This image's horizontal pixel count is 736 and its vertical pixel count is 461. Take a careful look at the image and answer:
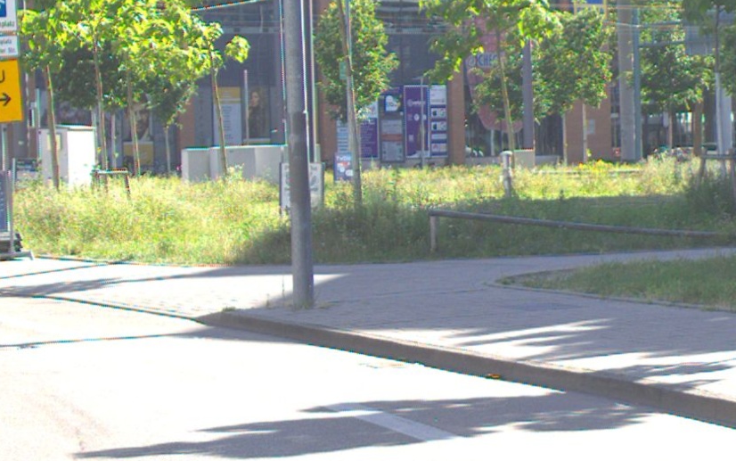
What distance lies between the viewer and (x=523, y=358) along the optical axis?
21.5m

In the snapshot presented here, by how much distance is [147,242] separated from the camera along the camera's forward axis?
43064mm

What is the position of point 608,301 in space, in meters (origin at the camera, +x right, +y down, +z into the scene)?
(2.08, 0.61, 26.31)

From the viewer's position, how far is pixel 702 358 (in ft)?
66.1

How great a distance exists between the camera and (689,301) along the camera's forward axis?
84.4 ft

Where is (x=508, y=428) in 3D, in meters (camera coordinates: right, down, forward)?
(0.78, 1.09, 16.87)

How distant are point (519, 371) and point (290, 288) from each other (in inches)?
434

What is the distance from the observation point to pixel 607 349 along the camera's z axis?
2157 cm

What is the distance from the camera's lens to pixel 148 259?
40.1 meters

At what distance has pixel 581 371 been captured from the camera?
20268 mm

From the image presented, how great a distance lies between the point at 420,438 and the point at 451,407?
6.57 ft

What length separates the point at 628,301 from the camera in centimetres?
2607

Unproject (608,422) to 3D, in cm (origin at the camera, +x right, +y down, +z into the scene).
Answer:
(135, 107, 1713)

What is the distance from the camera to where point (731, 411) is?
17.4 meters
